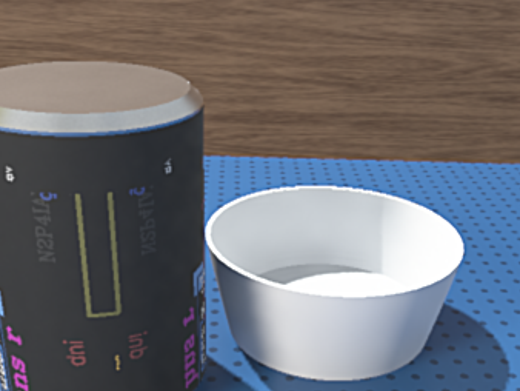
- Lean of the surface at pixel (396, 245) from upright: 12°
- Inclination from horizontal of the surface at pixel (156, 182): 90°
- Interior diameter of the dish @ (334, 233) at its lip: 103 millimetres
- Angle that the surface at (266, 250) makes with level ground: 77°
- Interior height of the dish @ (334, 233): 37 millimetres
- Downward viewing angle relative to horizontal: 22°
